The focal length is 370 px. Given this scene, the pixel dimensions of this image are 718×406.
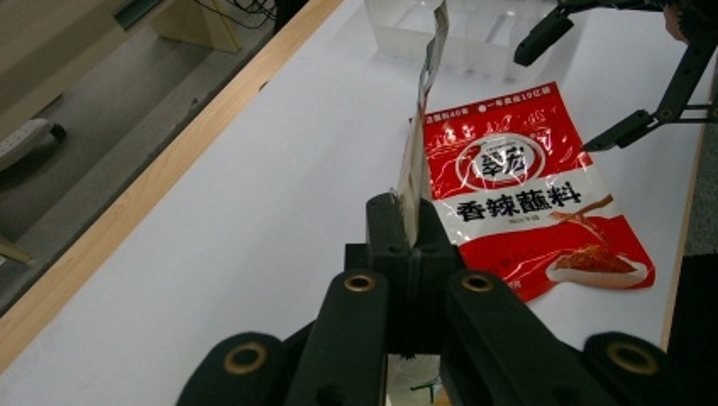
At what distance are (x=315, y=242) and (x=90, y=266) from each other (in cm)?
28.4

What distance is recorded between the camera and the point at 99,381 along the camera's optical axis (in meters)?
0.334

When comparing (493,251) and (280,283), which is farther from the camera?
(280,283)

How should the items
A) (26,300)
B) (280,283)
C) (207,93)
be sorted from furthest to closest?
(207,93)
(26,300)
(280,283)

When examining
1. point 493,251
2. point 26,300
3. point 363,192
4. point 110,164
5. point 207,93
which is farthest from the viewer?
point 207,93

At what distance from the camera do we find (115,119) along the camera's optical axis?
5.206ft

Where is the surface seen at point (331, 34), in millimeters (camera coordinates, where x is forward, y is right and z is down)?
(555, -43, -255)

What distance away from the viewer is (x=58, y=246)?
126.6 cm

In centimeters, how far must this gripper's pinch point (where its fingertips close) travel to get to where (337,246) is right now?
25.1

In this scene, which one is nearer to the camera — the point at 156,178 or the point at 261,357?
the point at 261,357

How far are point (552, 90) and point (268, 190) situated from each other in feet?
1.059

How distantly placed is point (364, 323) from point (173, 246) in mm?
395

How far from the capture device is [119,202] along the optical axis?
47.8cm

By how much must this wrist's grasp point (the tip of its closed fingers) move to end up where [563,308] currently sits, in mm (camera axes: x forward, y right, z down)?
(178, 153, 77)

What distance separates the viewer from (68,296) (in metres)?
0.414

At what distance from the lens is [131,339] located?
35.0cm

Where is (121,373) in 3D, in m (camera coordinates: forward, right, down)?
(0.334, -0.218, 0.156)

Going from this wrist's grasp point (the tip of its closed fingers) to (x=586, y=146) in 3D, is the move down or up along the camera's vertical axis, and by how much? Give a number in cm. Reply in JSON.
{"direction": "up", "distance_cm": 4.5}

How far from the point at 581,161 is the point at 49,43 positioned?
1.461 meters

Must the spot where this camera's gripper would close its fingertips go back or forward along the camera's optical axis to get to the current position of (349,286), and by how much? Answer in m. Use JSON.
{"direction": "back", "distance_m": 0.040}

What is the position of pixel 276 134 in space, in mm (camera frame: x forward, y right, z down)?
(461, -104, -86)

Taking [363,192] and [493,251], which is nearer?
[493,251]

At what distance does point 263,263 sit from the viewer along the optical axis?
36.7cm

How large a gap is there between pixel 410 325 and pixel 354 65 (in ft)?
1.559

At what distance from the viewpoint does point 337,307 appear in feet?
0.219

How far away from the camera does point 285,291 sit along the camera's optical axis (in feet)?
1.135

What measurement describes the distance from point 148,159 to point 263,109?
114.8cm
